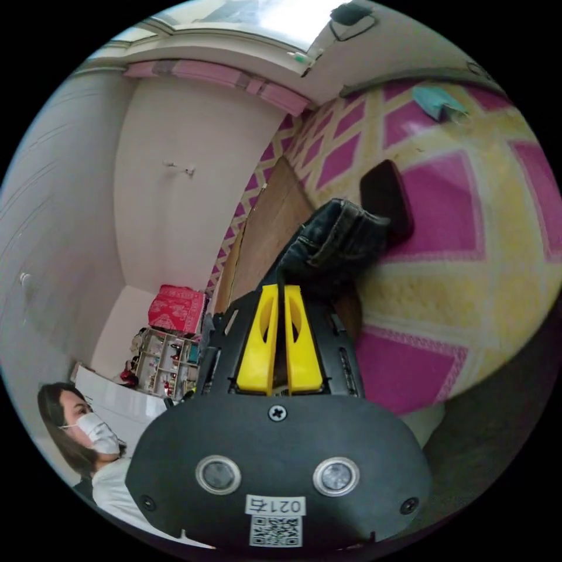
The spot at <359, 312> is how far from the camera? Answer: Approximately 32.7 centimeters.
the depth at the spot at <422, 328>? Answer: Somewhere near 20.5 centimeters.
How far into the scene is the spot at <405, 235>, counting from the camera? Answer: Around 25.4 centimeters.
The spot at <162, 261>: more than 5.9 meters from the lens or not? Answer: nope
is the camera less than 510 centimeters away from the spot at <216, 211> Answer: yep
